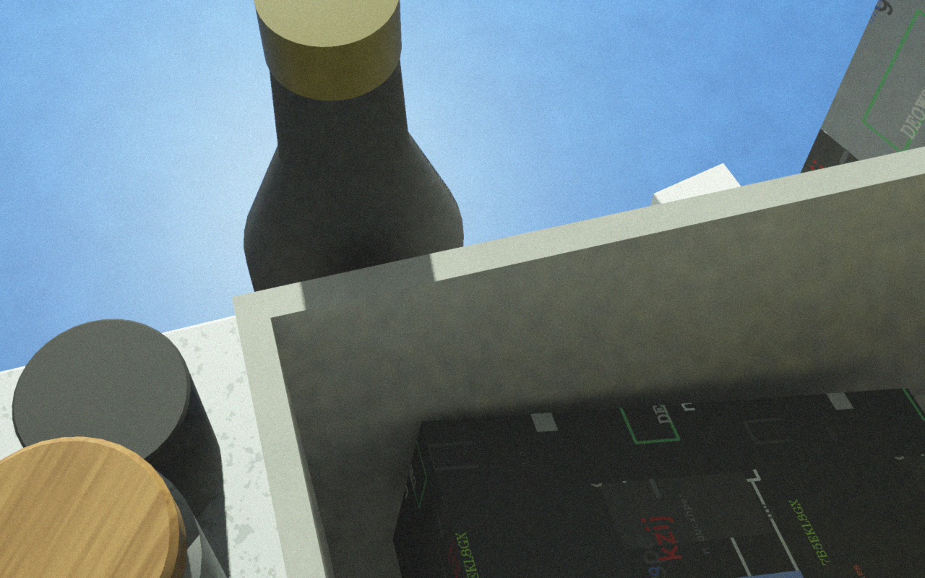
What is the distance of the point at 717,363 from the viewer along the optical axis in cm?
37.5

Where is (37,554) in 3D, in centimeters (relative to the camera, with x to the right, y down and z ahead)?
(-10.5, 6.6, 29.8)

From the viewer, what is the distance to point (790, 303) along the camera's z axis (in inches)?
13.75

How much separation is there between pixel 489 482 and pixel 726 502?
6.9 cm

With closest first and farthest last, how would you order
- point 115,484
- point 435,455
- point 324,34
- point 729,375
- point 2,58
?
1. point 324,34
2. point 115,484
3. point 435,455
4. point 729,375
5. point 2,58

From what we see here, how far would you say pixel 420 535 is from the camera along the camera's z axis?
0.350 meters

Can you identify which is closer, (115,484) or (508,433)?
(115,484)

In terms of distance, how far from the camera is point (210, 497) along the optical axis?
0.430m

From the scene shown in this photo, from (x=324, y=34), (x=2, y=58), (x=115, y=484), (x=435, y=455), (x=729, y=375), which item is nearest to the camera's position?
(x=324, y=34)

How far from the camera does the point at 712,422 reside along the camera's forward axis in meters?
0.367

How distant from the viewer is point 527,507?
0.330 meters

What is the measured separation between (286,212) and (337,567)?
0.170 m

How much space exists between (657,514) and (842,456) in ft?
0.228

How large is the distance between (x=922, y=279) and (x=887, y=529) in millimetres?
75

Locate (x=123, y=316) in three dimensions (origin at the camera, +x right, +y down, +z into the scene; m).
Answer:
(-0.394, 0.031, 1.394)

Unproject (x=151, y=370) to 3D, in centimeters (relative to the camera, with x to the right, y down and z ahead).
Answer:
(-10.0, 2.6, 38.6)

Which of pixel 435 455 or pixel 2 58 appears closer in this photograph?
pixel 435 455

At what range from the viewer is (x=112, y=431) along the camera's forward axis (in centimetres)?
37.5

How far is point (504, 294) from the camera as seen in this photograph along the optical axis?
0.298m

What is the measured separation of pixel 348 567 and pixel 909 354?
0.207 m

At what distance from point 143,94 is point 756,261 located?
4.438ft

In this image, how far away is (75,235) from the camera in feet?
4.747
